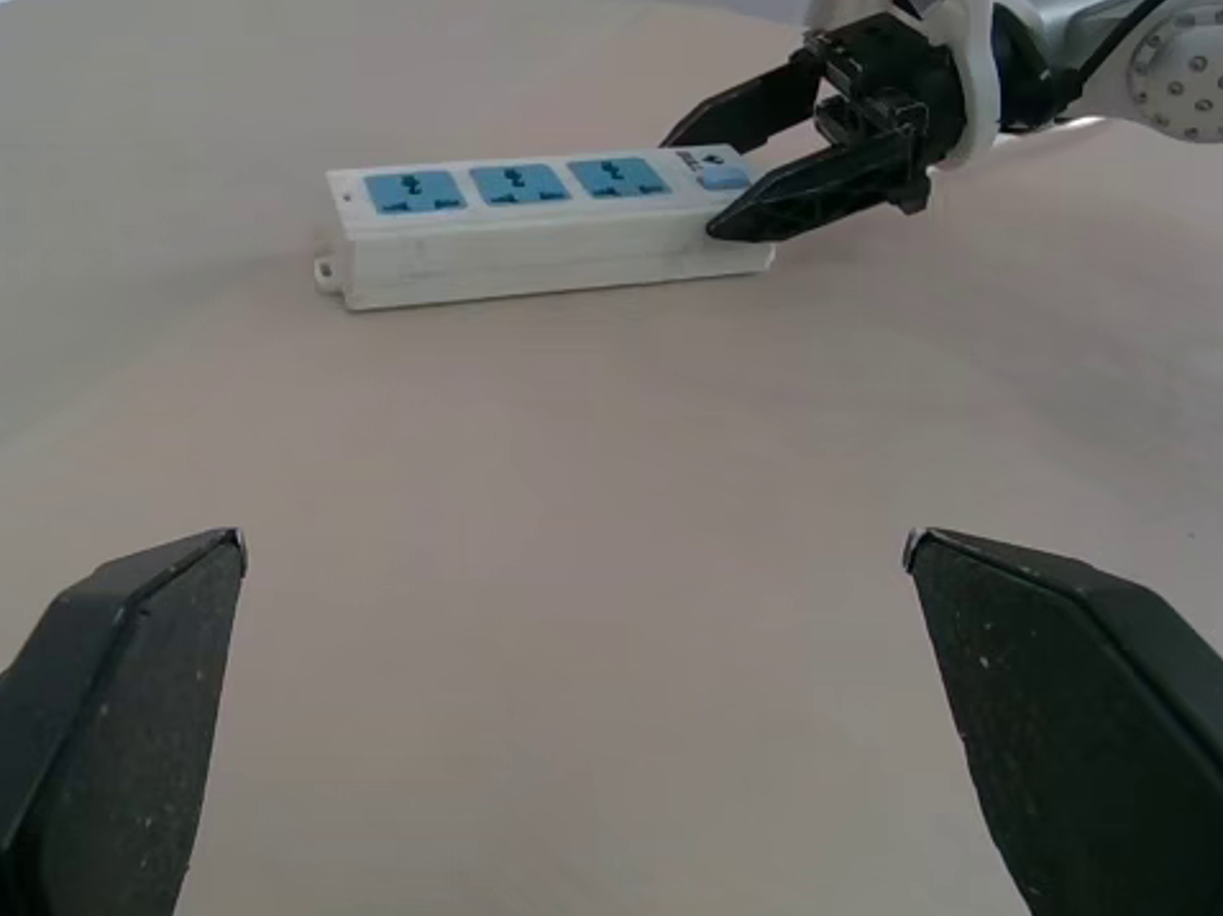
Whats the length of the power strip seen at x=454, y=231
Round it.

6 inches.

distance from camera to the power strip seen at x=454, y=231? Round it.

14 inches.

